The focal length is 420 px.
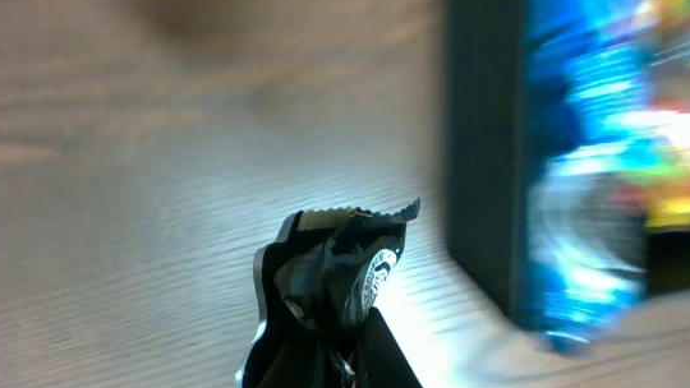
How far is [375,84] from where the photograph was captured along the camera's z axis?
0.232 meters

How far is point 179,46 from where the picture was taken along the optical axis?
20.5 centimetres

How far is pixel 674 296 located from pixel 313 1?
0.351 metres

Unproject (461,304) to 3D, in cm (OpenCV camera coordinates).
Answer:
(8.0, 7.6, 28.8)

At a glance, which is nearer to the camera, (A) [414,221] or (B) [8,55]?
(B) [8,55]

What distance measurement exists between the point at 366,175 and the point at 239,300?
107mm

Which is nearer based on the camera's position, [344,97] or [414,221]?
[344,97]

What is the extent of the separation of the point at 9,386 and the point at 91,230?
0.107m

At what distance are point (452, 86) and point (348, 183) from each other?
0.084 meters

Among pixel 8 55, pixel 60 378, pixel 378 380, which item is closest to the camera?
pixel 378 380

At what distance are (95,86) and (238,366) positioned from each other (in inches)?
7.22

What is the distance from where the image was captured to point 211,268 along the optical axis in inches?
9.50

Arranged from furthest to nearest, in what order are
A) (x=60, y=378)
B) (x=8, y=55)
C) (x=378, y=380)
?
(x=60, y=378)
(x=8, y=55)
(x=378, y=380)

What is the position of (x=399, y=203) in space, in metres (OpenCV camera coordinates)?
(0.033, 0.006, 0.256)

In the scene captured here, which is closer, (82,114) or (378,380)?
(378,380)

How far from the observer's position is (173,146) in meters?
0.217

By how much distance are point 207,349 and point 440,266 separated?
0.512ft

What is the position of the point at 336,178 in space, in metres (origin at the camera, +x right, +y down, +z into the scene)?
(-0.005, -0.009, 0.243)

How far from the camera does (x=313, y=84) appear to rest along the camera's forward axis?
225 mm

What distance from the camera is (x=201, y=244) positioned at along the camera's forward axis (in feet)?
0.774

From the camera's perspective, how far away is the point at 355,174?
245mm

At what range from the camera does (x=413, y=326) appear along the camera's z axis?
0.933ft

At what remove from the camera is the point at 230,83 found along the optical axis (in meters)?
0.215
